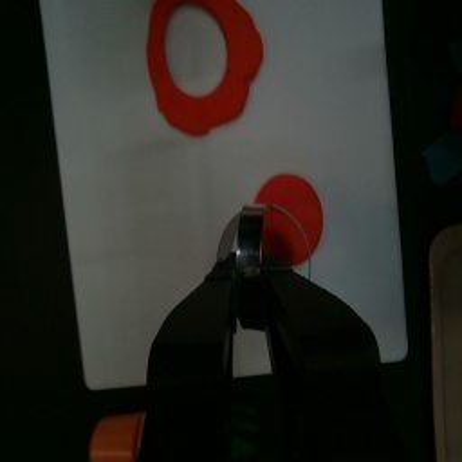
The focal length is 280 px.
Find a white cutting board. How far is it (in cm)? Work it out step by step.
Pixel: (148, 204)
Edge pixels: (64, 195), (393, 165)
Apparent size = √((393 − 64)² + (195 − 165)²) = 330 px
True size ≈ 26.8 cm
Distance from the camera = focal length × true size ÷ apparent size = 280 × 26.8 ÷ 330 = 22.7 cm
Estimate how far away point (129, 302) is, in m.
0.242
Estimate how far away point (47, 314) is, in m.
0.255
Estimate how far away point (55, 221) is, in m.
0.249
